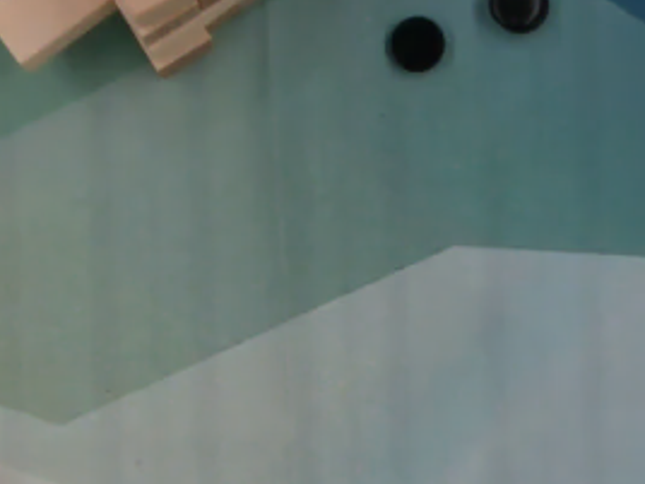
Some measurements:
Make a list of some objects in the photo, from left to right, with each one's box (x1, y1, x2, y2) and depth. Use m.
wooden block: [144, 24, 212, 77], 0.428 m
black round cap: [387, 17, 448, 72], 0.442 m

